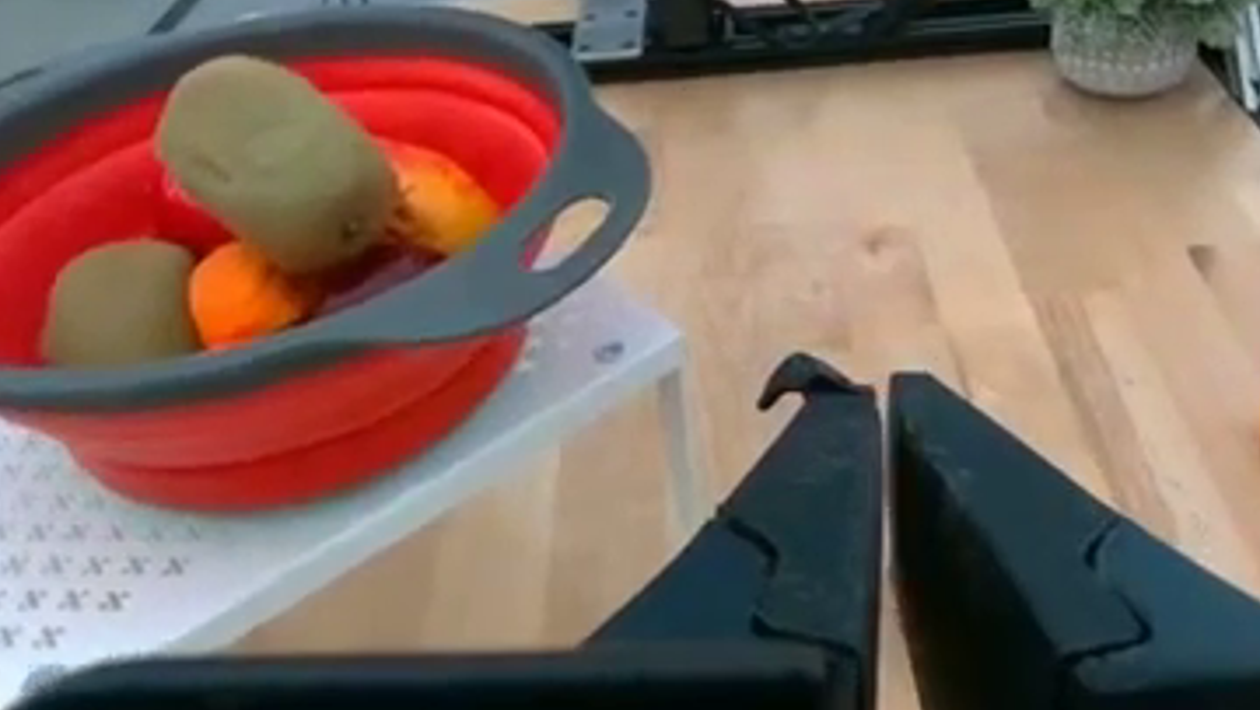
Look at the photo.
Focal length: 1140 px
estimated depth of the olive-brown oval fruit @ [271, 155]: 29.7 cm
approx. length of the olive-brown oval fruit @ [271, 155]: 6.9 cm
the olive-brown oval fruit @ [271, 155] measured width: 4.2 cm
